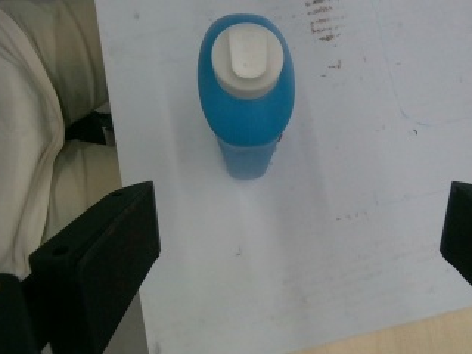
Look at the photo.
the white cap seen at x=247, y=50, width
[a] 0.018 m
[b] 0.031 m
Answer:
[b] 0.031 m
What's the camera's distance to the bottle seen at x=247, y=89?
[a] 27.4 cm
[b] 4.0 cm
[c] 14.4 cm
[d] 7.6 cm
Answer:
[c] 14.4 cm
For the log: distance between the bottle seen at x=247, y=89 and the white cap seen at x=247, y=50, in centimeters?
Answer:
1.6 cm
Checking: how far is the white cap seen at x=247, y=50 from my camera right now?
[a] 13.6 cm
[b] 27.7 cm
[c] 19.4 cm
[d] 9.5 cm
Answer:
[a] 13.6 cm
